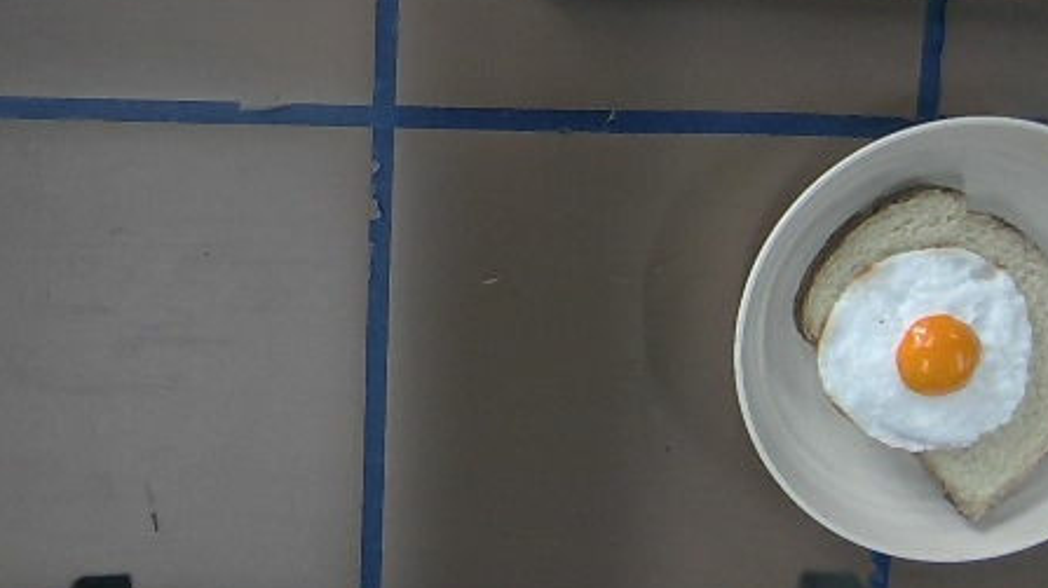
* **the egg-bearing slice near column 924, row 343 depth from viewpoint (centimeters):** 46.4
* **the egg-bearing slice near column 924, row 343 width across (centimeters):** 9.0
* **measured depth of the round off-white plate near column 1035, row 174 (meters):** 0.472
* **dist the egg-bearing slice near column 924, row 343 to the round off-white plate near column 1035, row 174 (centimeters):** 9.0
